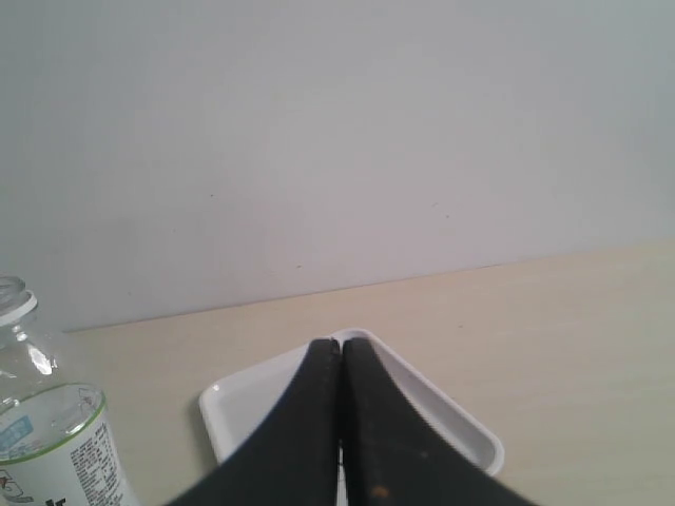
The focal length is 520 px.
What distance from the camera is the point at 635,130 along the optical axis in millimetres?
620

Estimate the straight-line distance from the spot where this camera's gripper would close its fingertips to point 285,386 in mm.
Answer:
428

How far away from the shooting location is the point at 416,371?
1.652 feet

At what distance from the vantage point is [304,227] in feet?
2.21

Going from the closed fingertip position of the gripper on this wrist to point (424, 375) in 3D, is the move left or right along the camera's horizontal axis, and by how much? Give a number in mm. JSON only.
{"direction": "right", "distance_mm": 85}

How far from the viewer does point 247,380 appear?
0.55m

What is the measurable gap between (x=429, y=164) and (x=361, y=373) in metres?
0.56

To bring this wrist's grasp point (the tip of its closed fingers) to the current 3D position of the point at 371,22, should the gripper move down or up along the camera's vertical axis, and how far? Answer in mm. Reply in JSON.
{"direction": "up", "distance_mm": 260}

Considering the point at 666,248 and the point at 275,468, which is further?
the point at 666,248

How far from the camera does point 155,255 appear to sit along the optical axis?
2.267 ft

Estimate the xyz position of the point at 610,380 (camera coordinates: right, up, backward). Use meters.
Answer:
(0.239, -0.129, -0.458)

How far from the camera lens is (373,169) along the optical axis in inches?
25.16

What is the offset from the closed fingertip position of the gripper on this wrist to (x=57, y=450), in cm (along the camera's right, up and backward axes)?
(-14.7, -8.0, -15.4)

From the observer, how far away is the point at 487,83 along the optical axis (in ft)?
1.95

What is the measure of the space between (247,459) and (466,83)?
1.911 feet

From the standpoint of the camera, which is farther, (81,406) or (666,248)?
(666,248)

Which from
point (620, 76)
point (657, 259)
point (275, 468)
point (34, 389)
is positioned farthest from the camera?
point (657, 259)

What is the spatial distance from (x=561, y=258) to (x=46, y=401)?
2.044 feet

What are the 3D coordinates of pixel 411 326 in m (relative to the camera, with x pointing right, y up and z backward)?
(0.087, -0.108, -0.596)

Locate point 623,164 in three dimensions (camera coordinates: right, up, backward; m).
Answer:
(0.351, 0.082, -0.639)

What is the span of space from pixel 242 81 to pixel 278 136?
2.92 inches

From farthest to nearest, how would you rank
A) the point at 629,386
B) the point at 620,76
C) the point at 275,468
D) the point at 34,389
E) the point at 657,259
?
the point at 657,259
the point at 620,76
the point at 629,386
the point at 34,389
the point at 275,468

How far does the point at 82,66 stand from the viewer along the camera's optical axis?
58.3cm

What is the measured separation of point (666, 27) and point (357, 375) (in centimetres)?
64.1

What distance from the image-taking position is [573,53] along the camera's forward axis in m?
0.58

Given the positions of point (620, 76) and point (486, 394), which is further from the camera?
point (620, 76)

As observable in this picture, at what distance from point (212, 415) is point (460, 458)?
1.528 ft
